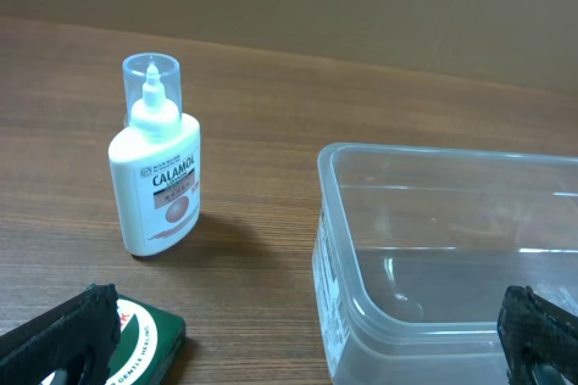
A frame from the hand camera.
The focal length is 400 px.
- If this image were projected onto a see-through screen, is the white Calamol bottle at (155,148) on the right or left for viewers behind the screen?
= right
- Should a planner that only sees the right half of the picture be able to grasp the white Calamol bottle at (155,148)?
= no
